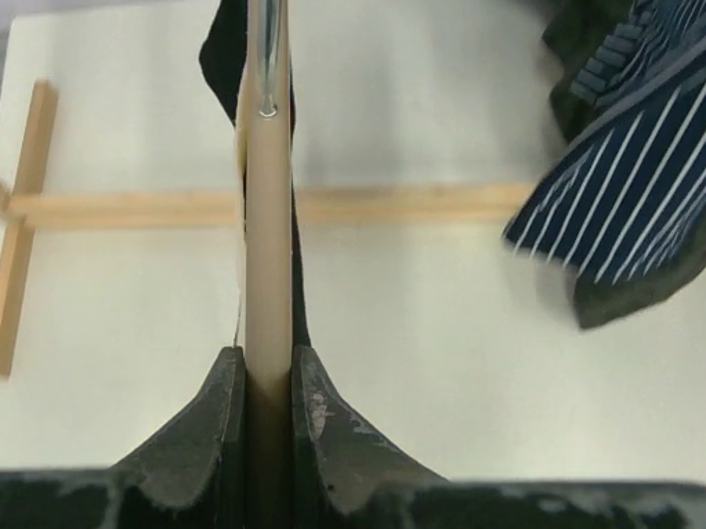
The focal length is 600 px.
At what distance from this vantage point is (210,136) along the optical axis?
0.53 metres

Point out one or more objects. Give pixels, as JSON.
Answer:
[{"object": "wooden hanger", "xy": [265, 227]}]

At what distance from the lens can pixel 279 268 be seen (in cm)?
13.0

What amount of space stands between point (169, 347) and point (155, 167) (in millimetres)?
164

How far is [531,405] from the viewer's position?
44.9cm

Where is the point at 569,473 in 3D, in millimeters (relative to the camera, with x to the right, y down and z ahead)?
(150, 147, 434)

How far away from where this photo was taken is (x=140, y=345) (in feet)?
1.51

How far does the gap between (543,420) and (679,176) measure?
0.28m

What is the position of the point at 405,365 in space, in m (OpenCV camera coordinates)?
(0.038, 0.077, 0.458)

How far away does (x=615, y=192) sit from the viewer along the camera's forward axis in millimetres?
214

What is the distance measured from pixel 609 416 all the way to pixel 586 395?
0.81 inches

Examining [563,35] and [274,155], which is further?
[563,35]

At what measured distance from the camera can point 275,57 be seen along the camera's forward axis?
141mm

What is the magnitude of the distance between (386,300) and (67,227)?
27.8 centimetres

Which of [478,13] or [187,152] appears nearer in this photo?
[187,152]

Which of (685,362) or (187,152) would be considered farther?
(187,152)

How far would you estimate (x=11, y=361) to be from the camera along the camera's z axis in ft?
1.49

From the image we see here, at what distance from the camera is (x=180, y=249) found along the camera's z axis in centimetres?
48.8
